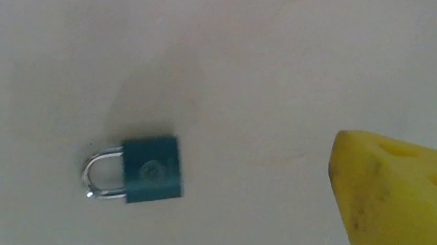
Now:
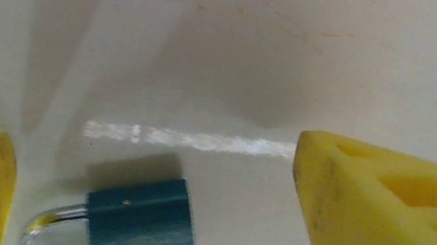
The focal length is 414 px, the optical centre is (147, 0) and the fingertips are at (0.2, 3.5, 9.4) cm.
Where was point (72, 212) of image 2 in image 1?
[114, 149]
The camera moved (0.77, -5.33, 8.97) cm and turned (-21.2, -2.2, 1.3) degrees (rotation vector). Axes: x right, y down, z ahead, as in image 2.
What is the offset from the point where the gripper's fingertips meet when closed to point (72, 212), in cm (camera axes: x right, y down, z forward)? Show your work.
Match in image 1: (114, 149)
Lens distortion: small
Corrected for the turn = (114, 149) rotated by (21.2, 2.2, -1.3) degrees = (133, -10)
Disparity in y = -10 − 212 = -222 px
Pixels from centre = -10 − 0 = -10 px
Depth = (focal length × move down − pixels from centre × move ahead) / disparity = (414 × (-5.33) − (-10) × 8.97) / (-222) = (-2206.62 − (-89.7)) / (-222) = -2116.92 / (-222) = 9.5 cm
Right of the camera = (x − centre x) × depth / focal length = (72 − 147) × 9.5 / 414 = -1.7 cm
Down from the camera = (y − centre y) × depth / focal length = (212 − 0) × 9.5 / 414 = 4.9 cm
From the fingertips = (right, down, depth) − fingertips = (-1.7, 4.9, 9.5) − (0.2, 3.5, 9.4) = (-1.9, 1.4, 0.1) cm
Would closing now pinch that exact spot? maybe
